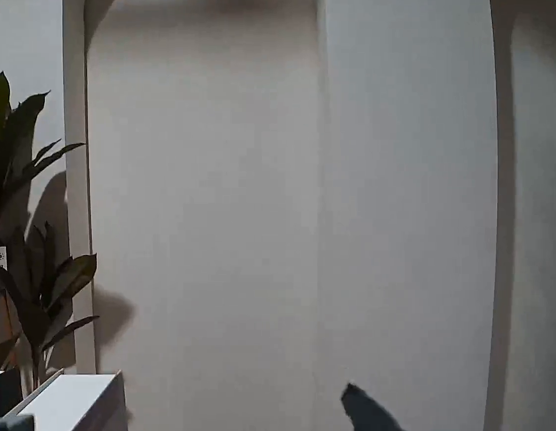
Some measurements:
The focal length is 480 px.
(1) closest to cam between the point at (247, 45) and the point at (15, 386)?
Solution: the point at (15, 386)
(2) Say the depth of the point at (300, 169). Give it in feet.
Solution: 5.4 feet
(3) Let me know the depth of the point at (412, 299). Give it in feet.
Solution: 4.8 feet
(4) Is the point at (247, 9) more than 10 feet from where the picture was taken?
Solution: no
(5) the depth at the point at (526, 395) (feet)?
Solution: 5.4 feet
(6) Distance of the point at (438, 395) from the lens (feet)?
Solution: 4.8 feet
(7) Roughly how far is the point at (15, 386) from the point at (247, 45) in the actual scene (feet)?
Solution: 4.9 feet
